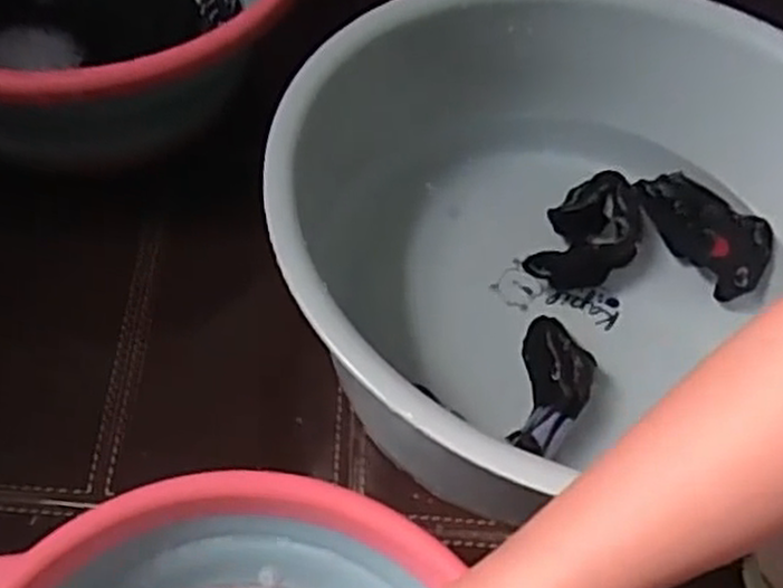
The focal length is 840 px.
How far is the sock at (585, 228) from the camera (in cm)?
58.4
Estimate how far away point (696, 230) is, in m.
0.58
